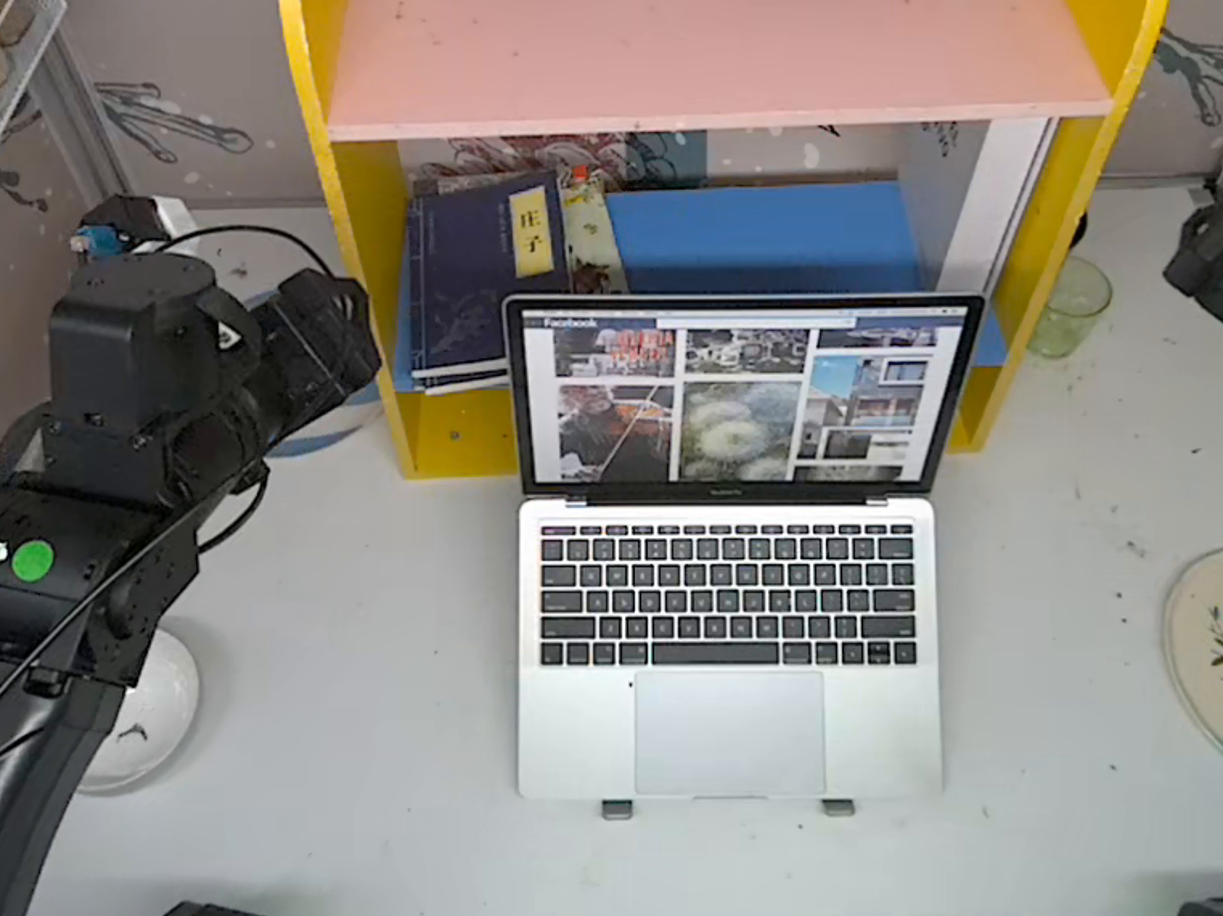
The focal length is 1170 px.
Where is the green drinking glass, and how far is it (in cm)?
(1056, 333), 108.2 cm
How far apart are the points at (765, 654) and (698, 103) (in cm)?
40.2
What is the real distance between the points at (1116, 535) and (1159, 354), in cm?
21.4
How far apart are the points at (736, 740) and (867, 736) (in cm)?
9.4
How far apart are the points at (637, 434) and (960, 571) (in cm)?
34.5
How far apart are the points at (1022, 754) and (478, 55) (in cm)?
63.4
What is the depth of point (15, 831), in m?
0.469
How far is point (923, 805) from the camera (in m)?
0.841
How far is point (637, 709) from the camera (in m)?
0.841
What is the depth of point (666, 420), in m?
0.798
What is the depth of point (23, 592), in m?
0.432
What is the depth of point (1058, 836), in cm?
83.4
